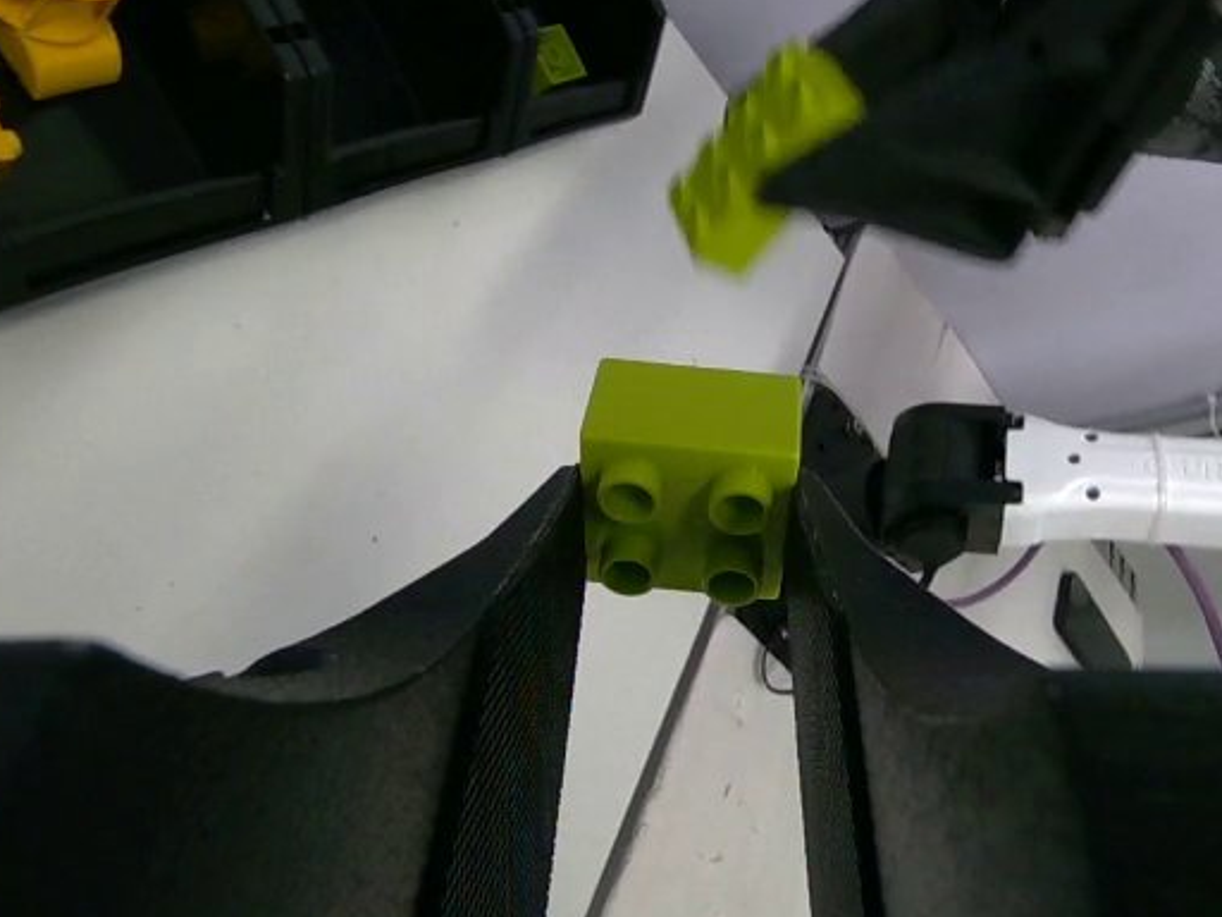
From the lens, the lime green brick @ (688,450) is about 128 millimetres away.
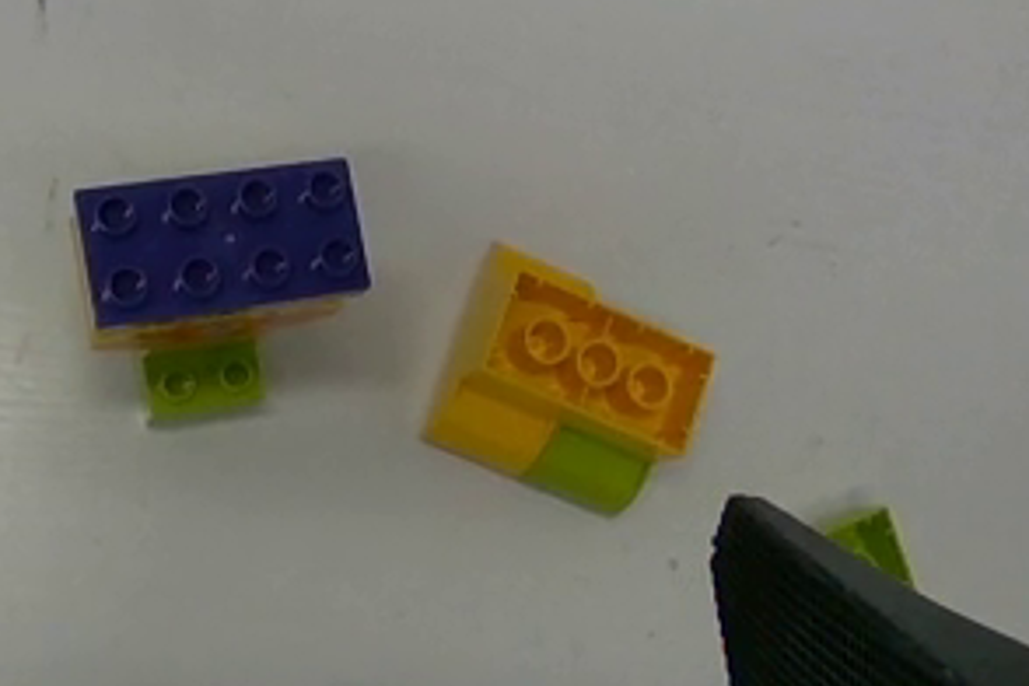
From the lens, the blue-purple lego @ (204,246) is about 305 millimetres away.
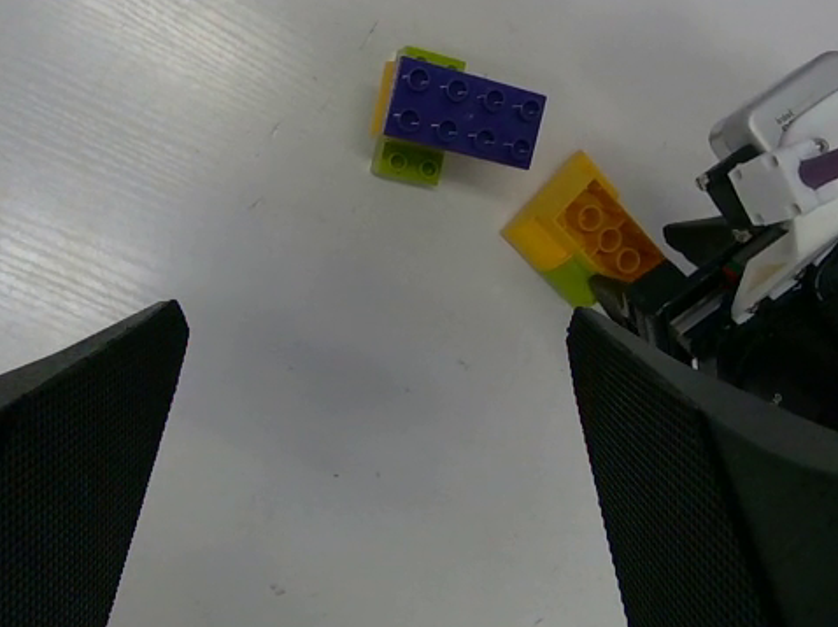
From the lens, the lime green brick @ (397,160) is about 334 millimetres away.
